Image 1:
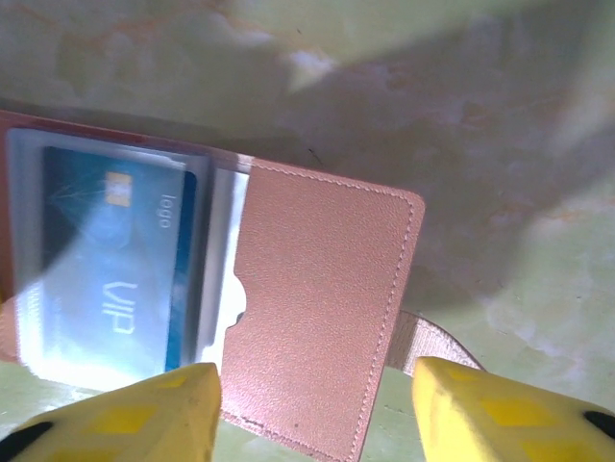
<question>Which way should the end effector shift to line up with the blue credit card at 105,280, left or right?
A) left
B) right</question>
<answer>A</answer>
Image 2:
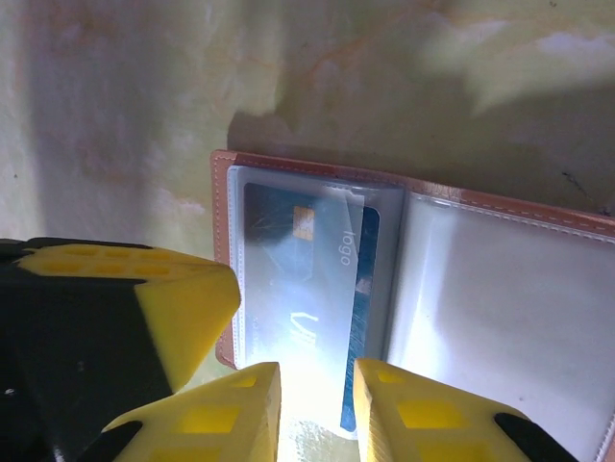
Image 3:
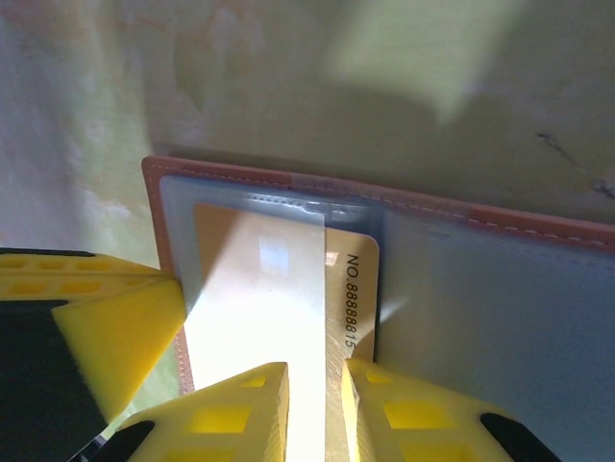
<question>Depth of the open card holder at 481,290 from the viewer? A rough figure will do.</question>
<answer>3 inches</answer>
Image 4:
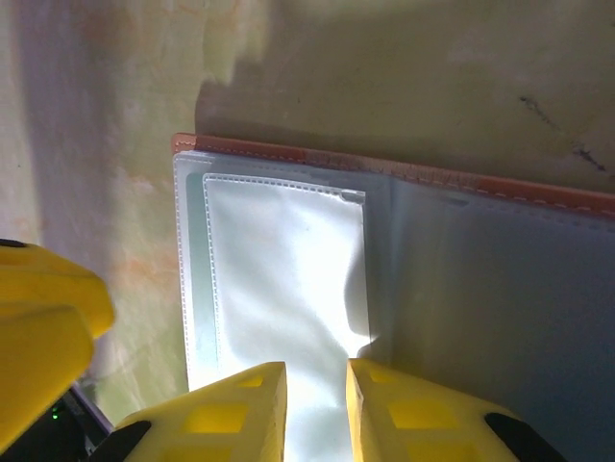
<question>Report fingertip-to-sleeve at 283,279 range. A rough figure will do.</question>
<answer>1 inch</answer>
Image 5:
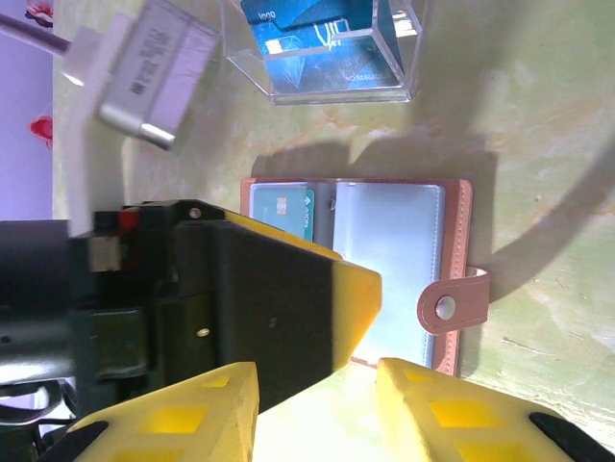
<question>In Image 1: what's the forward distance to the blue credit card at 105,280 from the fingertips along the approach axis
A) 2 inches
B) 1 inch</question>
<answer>A</answer>
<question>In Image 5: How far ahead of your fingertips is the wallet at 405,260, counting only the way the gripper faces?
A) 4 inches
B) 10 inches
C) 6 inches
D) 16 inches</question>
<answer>A</answer>
